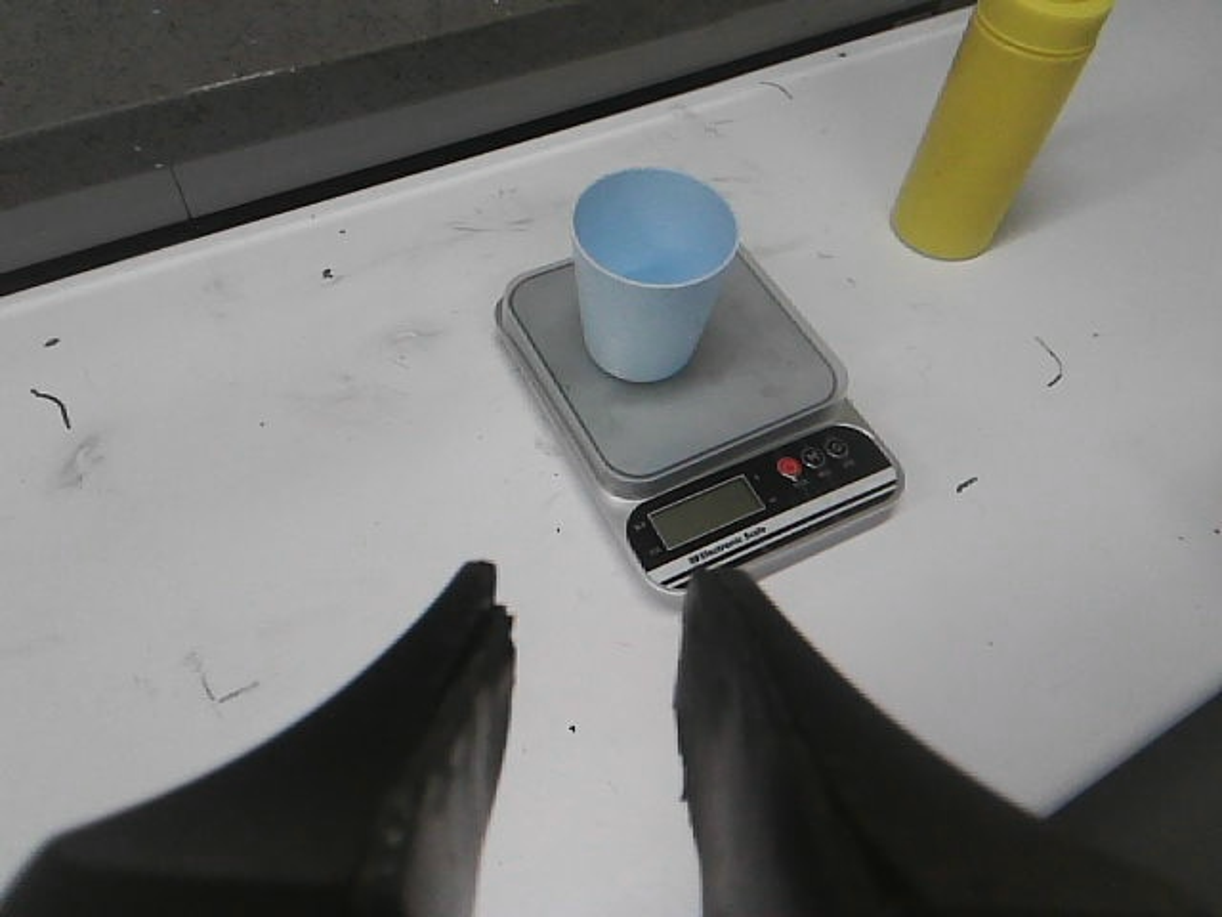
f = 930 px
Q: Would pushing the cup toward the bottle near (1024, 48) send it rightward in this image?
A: Yes.
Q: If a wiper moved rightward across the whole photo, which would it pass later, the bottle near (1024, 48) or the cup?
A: The bottle.
